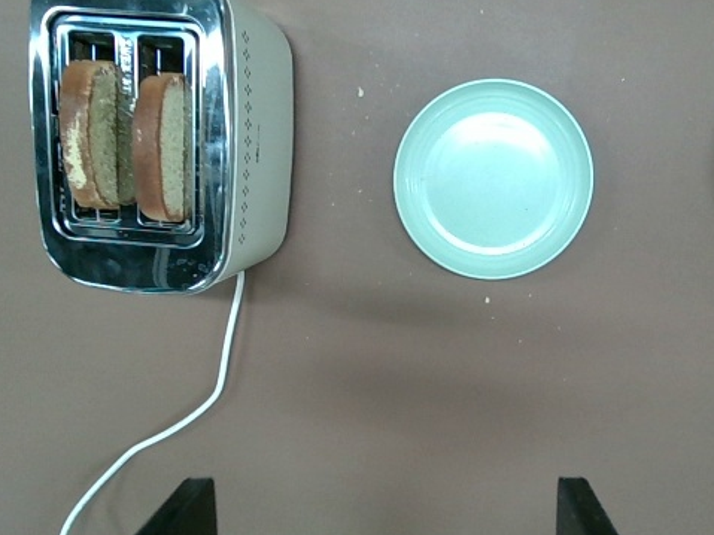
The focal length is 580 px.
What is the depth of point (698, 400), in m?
0.632
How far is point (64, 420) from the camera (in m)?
0.677
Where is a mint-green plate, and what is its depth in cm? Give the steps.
Position in the image: (495, 161)
Endpoints: (493, 79), (493, 279)
Apparent span = 279 − 79 = 200 px
Real span ≈ 19.9 cm
Distance from the camera = focal length × real span ÷ apparent span = 580 × 19.9 ÷ 200 = 57.7 cm
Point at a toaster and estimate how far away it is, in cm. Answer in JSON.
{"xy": [146, 12], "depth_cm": 41.0}
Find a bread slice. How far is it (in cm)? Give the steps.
Position in the image: (160, 122)
Endpoints: (161, 75), (161, 219)
Apparent span = 219 − 75 = 144 px
Real span ≈ 10.0 cm
Distance from the camera = focal length × real span ÷ apparent span = 580 × 10.0 ÷ 144 = 40.3 cm
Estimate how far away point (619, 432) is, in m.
0.644
